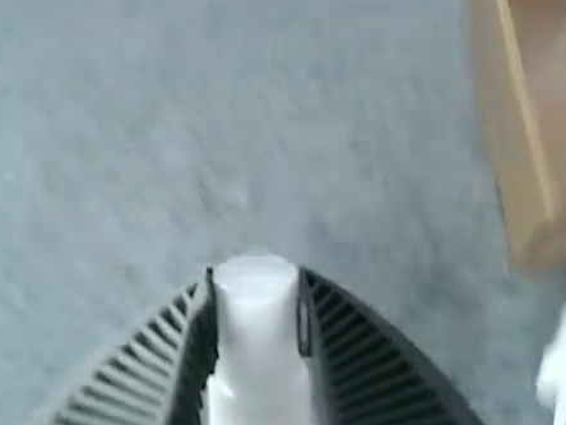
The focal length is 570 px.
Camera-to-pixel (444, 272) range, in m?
It's about 0.262 m away.

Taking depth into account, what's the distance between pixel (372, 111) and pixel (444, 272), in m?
Approximately 0.094 m.

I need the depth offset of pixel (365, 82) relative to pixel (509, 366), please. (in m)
0.071 m behind.

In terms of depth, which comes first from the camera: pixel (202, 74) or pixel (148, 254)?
Pixel (148, 254), it seems.

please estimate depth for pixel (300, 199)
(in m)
It's roughly 0.284 m from the lens.

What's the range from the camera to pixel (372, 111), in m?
Estimated at 0.303 m.

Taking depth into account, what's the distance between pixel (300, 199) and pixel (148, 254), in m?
roughly 0.079 m

